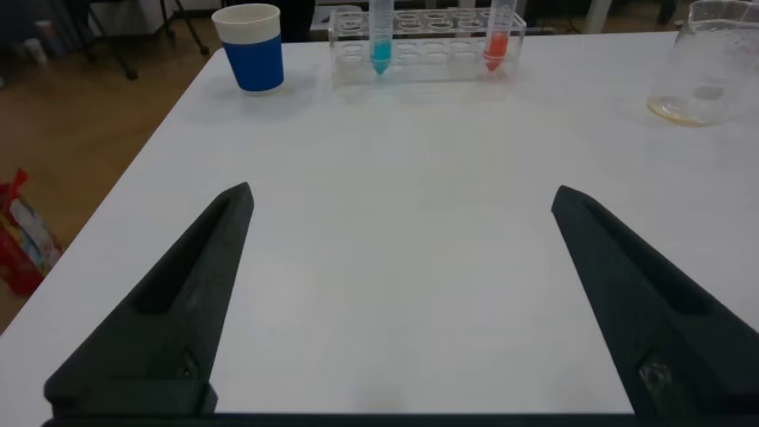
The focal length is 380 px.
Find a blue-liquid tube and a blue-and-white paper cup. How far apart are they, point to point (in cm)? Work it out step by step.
Blue-liquid tube: at (383, 31), depth ~ 46.2 cm
Blue-and-white paper cup: at (254, 65), depth ~ 45.4 cm
Difference in the image plane ~ 16.0 cm
Depth difference = 46.2 - 45.4 = 0.8 cm
Total distance = sqrt(difference in the image plane**2 + depth difference**2) = sqrt(16.0**2 + 0.8**2) = 16.0 cm
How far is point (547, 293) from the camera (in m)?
0.265
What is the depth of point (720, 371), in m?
0.068
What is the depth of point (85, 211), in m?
1.420
